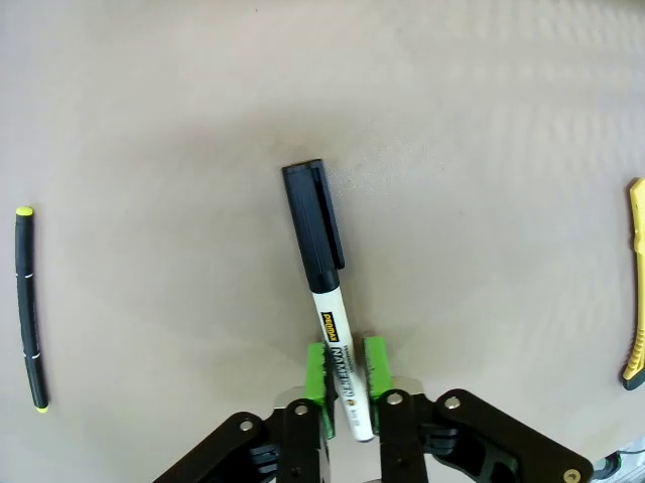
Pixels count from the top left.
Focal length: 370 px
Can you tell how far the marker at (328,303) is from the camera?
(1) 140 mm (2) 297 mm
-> 1
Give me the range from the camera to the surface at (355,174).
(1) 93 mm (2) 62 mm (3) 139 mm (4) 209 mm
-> 3
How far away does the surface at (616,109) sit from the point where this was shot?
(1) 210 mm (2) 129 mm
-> 2
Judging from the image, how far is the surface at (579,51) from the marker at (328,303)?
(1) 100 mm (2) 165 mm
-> 2
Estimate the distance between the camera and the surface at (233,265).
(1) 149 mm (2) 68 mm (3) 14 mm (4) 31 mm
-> 1
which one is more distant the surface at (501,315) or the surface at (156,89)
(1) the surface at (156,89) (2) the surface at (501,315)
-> 2
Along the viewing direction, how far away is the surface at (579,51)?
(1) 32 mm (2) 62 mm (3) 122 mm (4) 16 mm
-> 3
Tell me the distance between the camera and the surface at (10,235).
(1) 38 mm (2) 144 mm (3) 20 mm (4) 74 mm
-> 2
